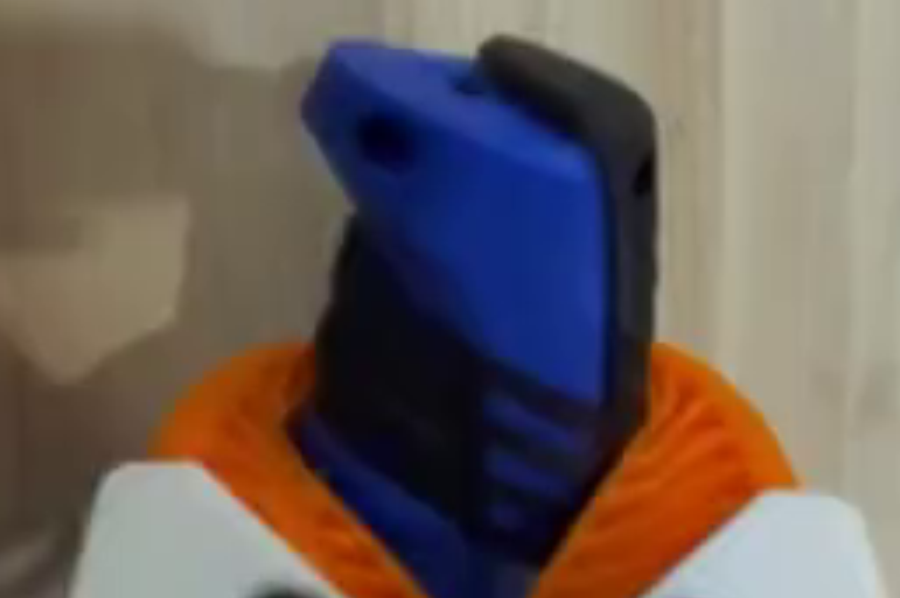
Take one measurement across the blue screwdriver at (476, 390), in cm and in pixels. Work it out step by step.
Physical span ≈ 4.5 cm
Edge pixels: (314, 386), (647, 396)
Apparent span = sqrt((647 - 314)^2 + (396 - 386)^2) = 333 px
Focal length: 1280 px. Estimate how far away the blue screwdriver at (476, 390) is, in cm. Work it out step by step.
Depth = focal length * physical span / apparent span = 1280 * 4.5 / 333 = 17.3 cm
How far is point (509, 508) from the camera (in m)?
0.168
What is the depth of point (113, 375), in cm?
23.8
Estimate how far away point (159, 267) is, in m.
0.238
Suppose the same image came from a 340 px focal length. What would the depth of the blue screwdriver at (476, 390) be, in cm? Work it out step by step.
Depth = focal length * physical span / apparent span = 340 * 4.5 / 333 = 4.6 cm
